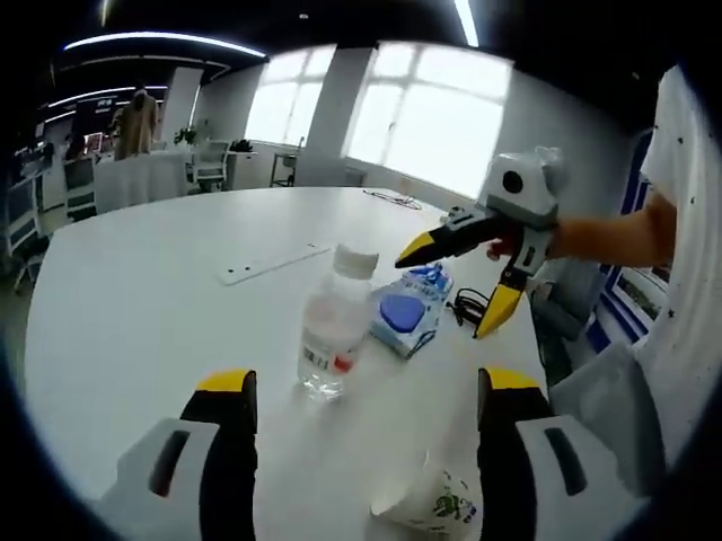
object width the bottle (centimetres): 5.5
